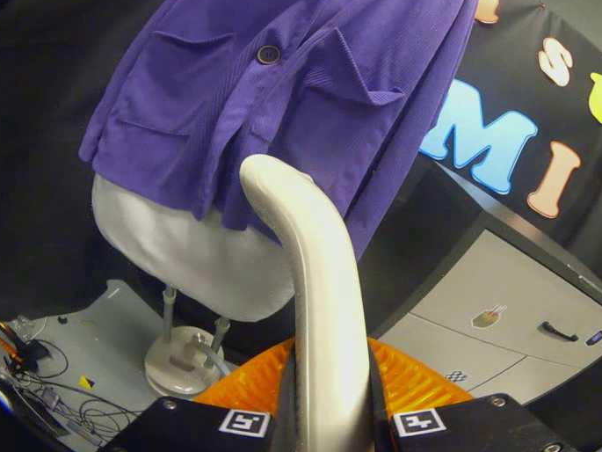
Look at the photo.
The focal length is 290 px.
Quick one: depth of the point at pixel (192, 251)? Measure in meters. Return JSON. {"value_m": 0.299}
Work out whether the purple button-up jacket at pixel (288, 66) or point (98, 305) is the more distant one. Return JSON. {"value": "point (98, 305)"}
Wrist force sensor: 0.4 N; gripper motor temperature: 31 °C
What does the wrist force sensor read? The wrist force sensor reads 0.4 N.
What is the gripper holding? A long, curved, off-white object
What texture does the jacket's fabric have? The jacket's fabric has fine ridges, like corduroy.
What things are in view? In view are a purple jacket on a white form with a stand, a curved pale object, orange gripper fingers, colourful letters, a pale cabinet and some dark cables.
